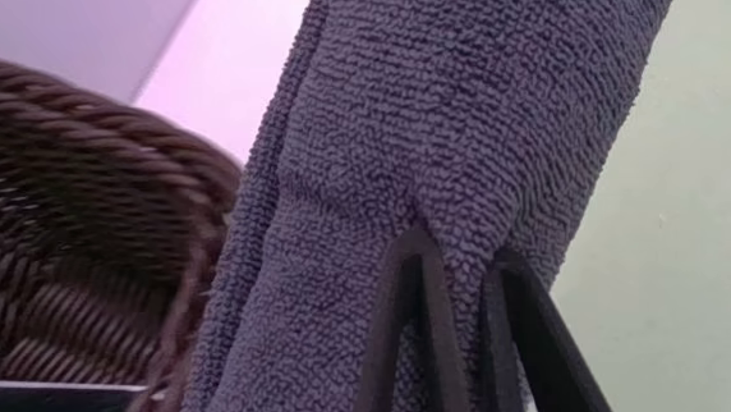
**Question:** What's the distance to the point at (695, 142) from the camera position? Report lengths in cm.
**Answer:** 25.7

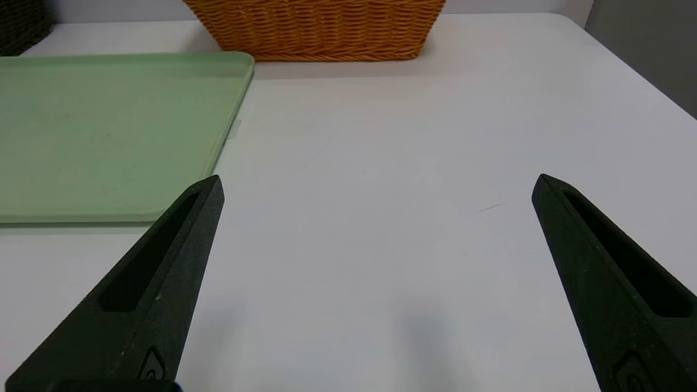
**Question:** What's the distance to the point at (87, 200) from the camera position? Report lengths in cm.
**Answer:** 28.3

